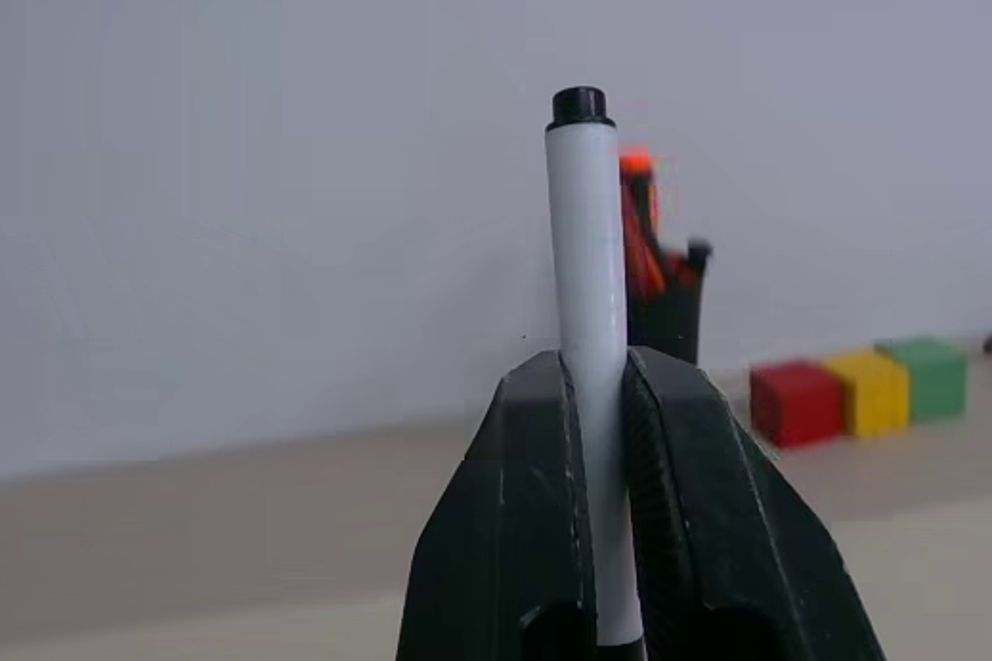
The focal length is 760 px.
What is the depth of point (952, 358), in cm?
46.3
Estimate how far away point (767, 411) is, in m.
0.473
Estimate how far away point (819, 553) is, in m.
0.064
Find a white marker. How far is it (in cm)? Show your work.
Pixel: (583, 140)
Opposite edges: (578, 88), (611, 645)
Size in pixels = sqrt((611 - 578)^2 + (645 - 88)^2) = 558 px
Real size ≈ 7.1 cm
Depth = focal length * real size / size in pixels = 760 * 7.1 / 558 = 9.7 cm
